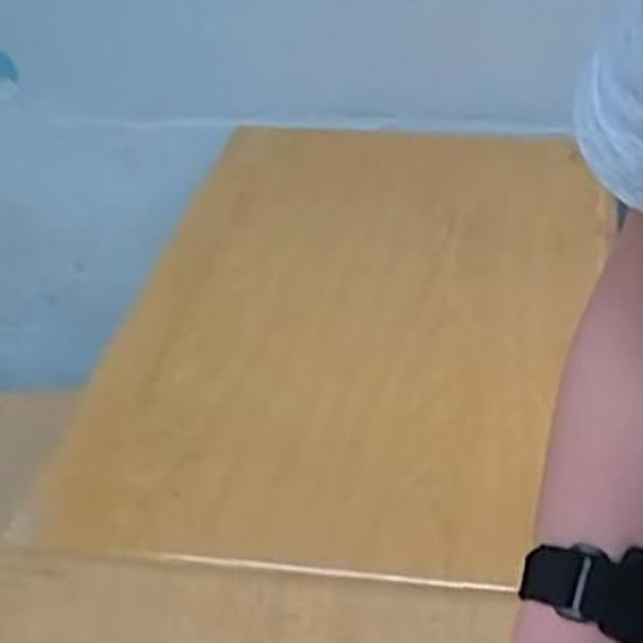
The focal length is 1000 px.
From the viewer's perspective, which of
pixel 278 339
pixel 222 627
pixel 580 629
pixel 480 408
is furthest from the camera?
pixel 278 339

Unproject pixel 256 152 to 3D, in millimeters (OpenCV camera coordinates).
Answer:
(-68, -184, 1117)

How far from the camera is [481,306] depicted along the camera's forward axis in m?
0.853

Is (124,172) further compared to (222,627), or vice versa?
(124,172)

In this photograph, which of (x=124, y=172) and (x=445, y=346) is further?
(x=124, y=172)

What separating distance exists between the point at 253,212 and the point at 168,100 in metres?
0.480

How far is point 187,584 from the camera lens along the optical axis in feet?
2.110

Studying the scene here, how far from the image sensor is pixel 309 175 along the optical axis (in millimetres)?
1084

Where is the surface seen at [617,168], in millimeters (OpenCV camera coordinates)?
(91, -47, 304)

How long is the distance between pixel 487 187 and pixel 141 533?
1.701 feet

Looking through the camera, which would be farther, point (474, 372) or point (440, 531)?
point (474, 372)

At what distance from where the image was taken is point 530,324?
2.715 ft

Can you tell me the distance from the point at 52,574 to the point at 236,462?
0.473ft

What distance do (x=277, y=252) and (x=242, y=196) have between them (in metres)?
0.107

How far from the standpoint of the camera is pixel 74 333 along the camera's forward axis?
65.39 inches

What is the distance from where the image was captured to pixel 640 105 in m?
0.290

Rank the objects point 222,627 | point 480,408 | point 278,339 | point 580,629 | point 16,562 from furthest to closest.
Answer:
point 278,339, point 480,408, point 16,562, point 222,627, point 580,629

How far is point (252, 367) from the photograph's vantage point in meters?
0.819

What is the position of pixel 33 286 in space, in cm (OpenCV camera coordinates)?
(-43.3, -5.2, 157.7)

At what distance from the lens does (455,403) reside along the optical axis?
76.4cm

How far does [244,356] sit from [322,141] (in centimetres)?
40.7

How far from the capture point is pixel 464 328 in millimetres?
833

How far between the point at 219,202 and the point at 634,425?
27.81 inches
